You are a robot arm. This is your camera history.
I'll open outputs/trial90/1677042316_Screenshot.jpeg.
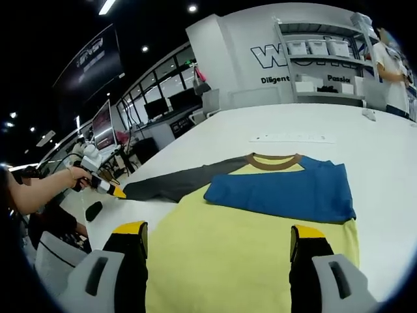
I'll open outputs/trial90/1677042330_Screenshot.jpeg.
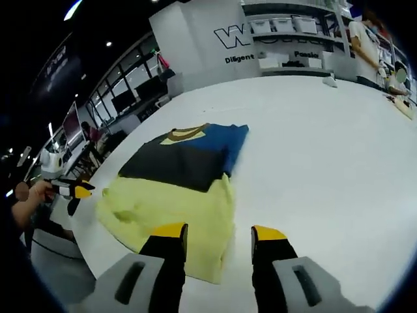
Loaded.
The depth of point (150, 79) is 267.8 centimeters.
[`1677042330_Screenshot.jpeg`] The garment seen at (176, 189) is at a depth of 23.0 centimeters.
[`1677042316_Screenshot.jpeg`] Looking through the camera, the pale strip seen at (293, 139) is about 38.7 centimeters away.
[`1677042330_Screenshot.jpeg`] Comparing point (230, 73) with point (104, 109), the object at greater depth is point (104, 109).
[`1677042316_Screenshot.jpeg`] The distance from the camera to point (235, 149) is 43.9 centimeters.
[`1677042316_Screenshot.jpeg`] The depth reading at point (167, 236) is 21.9 centimeters.
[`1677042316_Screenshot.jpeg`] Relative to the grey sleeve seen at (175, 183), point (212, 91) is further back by 171.9 centimeters.
